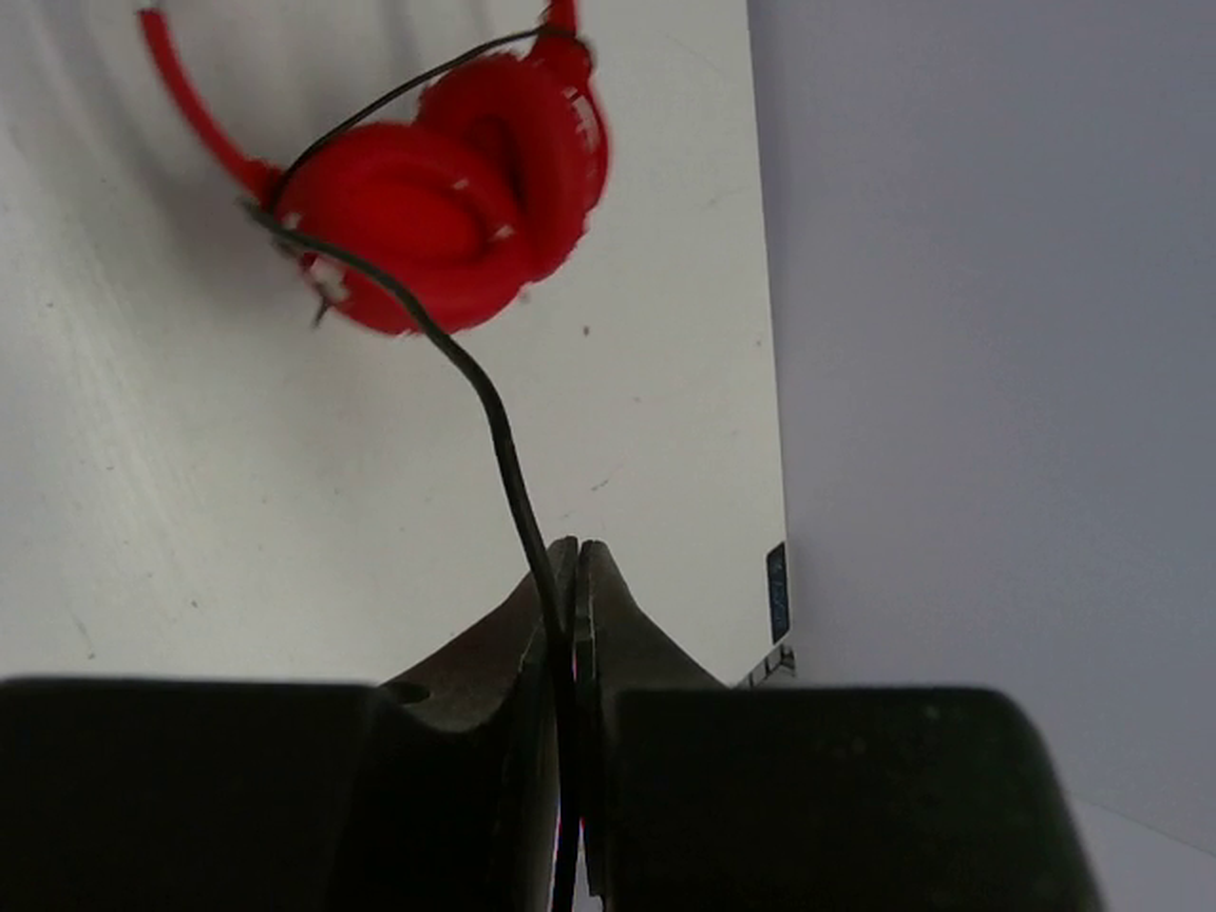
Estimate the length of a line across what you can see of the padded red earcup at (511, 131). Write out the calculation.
Real size ~ 7.4 cm
Endpoints: (463, 65), (584, 231)
Size in pixels = sqrt((584 - 463)**2 + (231 - 65)**2) = 205 px
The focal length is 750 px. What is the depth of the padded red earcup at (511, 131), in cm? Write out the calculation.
Depth = focal length * real size / size in pixels = 750 * 7.4 / 205 = 27.1 cm
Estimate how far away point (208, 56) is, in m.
0.320
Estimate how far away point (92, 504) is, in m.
0.320
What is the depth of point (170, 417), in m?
0.335
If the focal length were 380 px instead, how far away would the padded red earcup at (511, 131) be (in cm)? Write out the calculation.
Depth = focal length * real size / size in pixels = 380 * 7.4 / 205 = 13.7 cm
